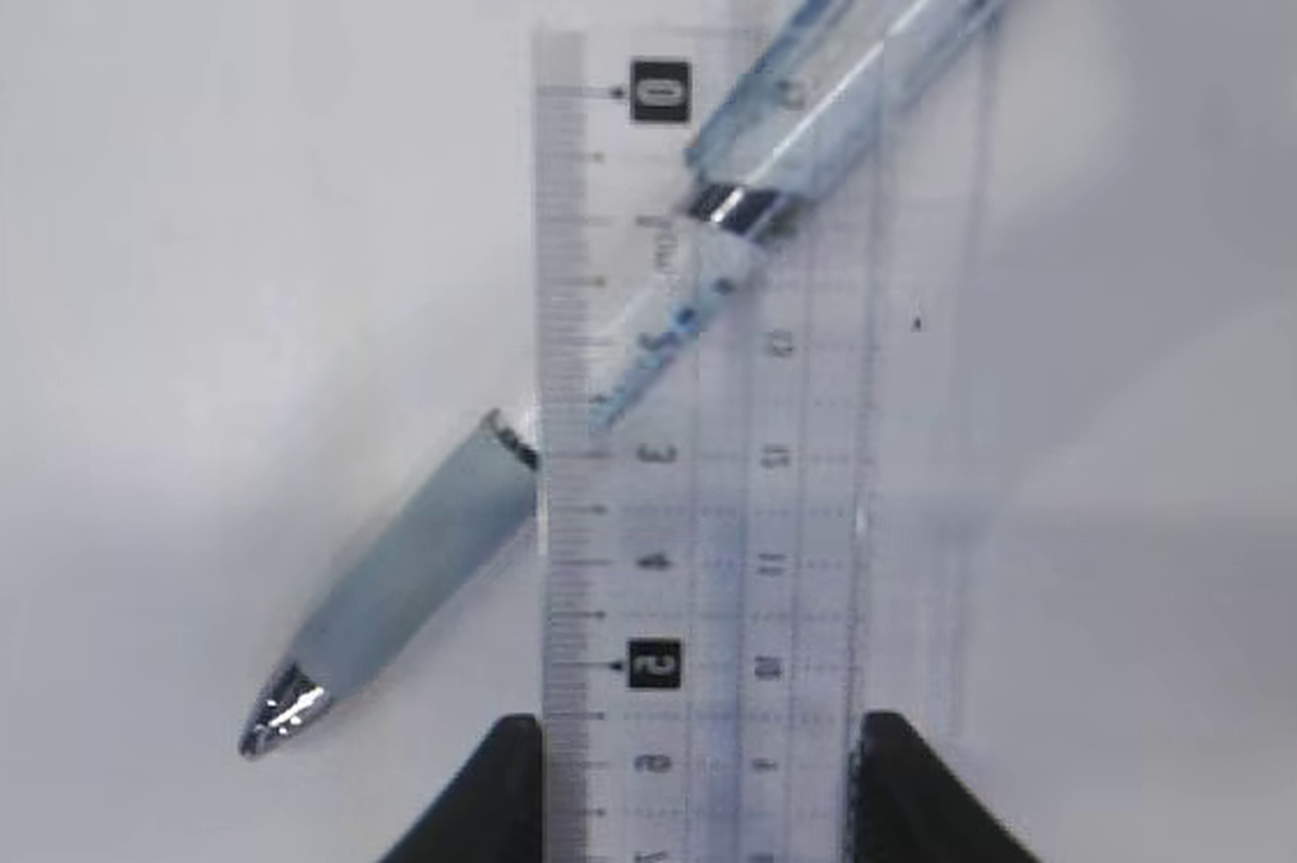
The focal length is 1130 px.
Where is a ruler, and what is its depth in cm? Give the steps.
Position in the image: (702, 536)
Edge pixels: (548, 567), (861, 567)
Apparent size = 861 − 548 = 313 px
Actual size ≈ 3.1 cm
Depth = focal length × actual size / apparent size = 1130 × 3.1 / 313 = 11.2 cm
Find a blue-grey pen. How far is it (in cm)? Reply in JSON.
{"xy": [769, 171], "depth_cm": 10.4}
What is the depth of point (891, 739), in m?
0.109
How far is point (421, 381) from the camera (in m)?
0.136
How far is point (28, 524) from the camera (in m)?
0.142
